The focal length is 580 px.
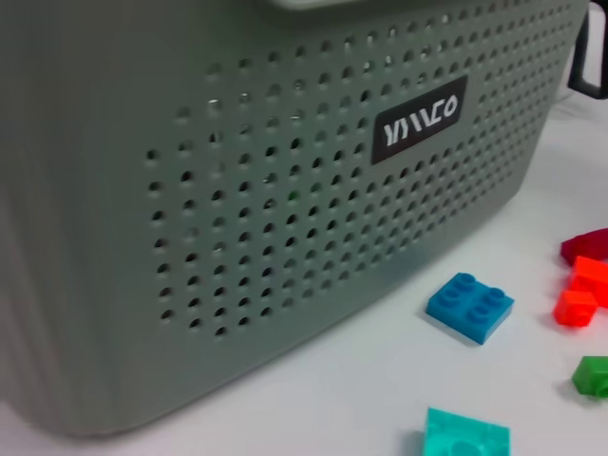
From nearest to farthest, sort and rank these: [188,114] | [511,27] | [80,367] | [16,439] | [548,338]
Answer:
[188,114] < [80,367] < [16,439] < [511,27] < [548,338]

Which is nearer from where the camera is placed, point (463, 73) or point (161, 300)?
point (161, 300)

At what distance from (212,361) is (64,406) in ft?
0.18

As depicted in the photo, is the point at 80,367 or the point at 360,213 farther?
the point at 360,213

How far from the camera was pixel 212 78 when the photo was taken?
0.16 meters

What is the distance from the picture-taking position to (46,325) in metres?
0.17

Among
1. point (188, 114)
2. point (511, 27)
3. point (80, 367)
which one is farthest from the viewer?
point (511, 27)

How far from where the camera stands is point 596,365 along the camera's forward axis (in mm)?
253

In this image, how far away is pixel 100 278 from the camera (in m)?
0.17

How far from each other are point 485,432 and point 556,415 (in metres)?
0.04

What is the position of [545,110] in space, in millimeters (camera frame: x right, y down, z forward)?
(144, -70, 339)

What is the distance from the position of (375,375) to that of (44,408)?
13.5cm

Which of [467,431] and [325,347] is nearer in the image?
[467,431]

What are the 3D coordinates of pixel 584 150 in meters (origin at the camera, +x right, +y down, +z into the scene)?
(0.225, -0.064, 0.459)

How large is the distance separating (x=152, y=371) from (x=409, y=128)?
134mm

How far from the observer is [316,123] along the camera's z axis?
0.19 metres

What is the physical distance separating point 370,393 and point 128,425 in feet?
0.33

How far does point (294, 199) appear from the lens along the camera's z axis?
205 mm

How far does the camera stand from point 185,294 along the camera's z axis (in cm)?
19.5

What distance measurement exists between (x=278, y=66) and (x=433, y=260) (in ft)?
0.63

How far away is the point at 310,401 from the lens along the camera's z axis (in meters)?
0.25

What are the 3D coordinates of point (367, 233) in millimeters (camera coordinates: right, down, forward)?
(30, 1, 248)

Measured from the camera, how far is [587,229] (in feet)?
1.21
